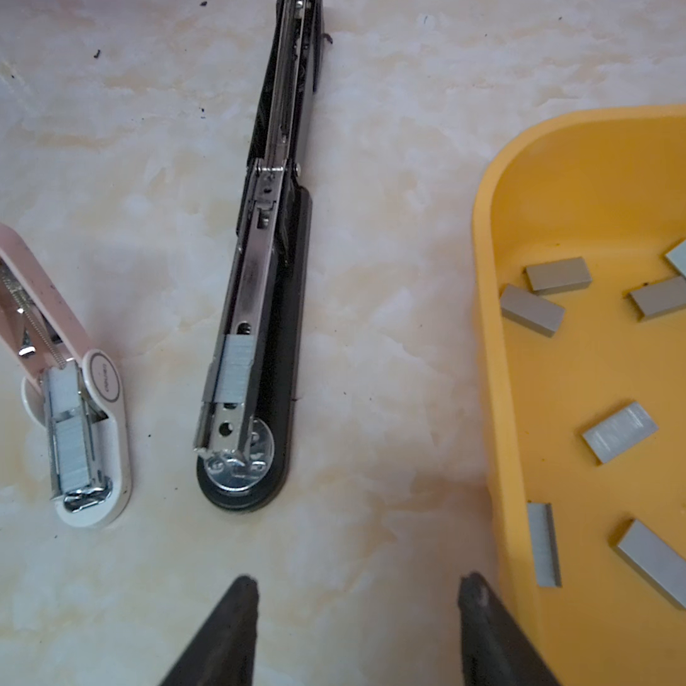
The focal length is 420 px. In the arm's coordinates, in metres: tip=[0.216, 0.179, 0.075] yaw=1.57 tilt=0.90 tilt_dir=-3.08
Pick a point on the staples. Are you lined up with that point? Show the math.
Staples: pixel (620, 432)
Going straight down, the gripper lands at: (365, 584)
Gap right in the picture ~ 0.100 m
Gap up in the picture ~ 0.050 m
Picture right, in the arm's axes = (cos(yaw), sin(yaw)) = (cos(1.57), sin(1.57)) = (0.001, 1.000)
Picture up, in the arm's axes = (-sin(yaw), cos(yaw)) = (-1.000, 0.001)
Move = gap right * picture right + gap up * picture up = 0.100 * (0.001, 1.000) + 0.050 * (-1.000, 0.001) = (-0.050, 0.100) m
Goal = tip + move = (0.216, 0.179) + (-0.050, 0.100) = (0.166, 0.279) m
Distance to move = sqrt((-0.050)**2 + 0.100**2) = 0.112 m
Lined up (within 0.02 m)? 0.112 >= 0.02, so no
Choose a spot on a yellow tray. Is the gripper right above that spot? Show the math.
Yellow tray: pixel (485, 306)
Going straight down, the gripper lands at: (365, 584)
Gap right in the picture ~ 0.040 m
Gap up in the picture ~ 0.071 m
Picture right, in the arm's axes = (cos(yaw), sin(yaw)) = (cos(1.57), sin(1.57)) = (0.001, 1.000)
Picture up, in the arm's axes = (-sin(yaw), cos(yaw)) = (-1.000, 0.001)
Move = gap right * picture right + gap up * picture up = 0.040 * (0.001, 1.000) + 0.071 * (-1.000, 0.001) = (-0.071, 0.040) m
Goal = tip + move = (0.216, 0.179) + (-0.071, 0.040) = (0.145, 0.219) m
Distance to move = sqrt((-0.071)**2 + 0.040**2) = 0.081 m
Lined up (within 0.02 m)? 0.081 >= 0.02, so no
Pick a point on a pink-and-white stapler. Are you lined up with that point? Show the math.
Pink-and-white stapler: pixel (81, 423)
Going straight down, the gripper lands at: (365, 584)
Gap right in the picture ~ -0.111 m
Gap up in the picture ~ 0.055 m
Picture right, in the arm's axes = (cos(yaw), sin(yaw)) = (cos(1.57), sin(1.57)) = (0.001, 1.000)
Picture up, in the arm's axes = (-sin(yaw), cos(yaw)) = (-1.000, 0.001)
Move = gap right * picture right + gap up * picture up = -0.111 * (0.001, 1.000) + 0.055 * (-1.000, 0.001) = (-0.055, -0.111) m
Goal = tip + move = (0.216, 0.179) + (-0.055, -0.111) = (0.161, 0.068) m
Distance to move = sqrt((-0.055)**2 + (-0.111)**2) = 0.124 m
Lined up (within 0.02 m)? 0.124 >= 0.02, so no
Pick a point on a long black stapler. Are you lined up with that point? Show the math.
Long black stapler: pixel (257, 306)
Going straight down, the gripper lands at: (365, 584)
Gap right in the picture ~ -0.041 m
Gap up in the picture ~ 0.096 m
Picture right, in the arm's axes = (cos(yaw), sin(yaw)) = (cos(1.57), sin(1.57)) = (0.001, 1.000)
Picture up, in the arm's axes = (-sin(yaw), cos(yaw)) = (-1.000, 0.001)
Move = gap right * picture right + gap up * picture up = -0.041 * (0.001, 1.000) + 0.096 * (-1.000, 0.001) = (-0.096, -0.041) m
Goal = tip + move = (0.216, 0.179) + (-0.096, -0.041) = (0.120, 0.138) m
Distance to move = sqrt((-0.096)**2 + (-0.041)**2) = 0.104 m
Lined up (within 0.02 m)? 0.104 >= 0.02, so no
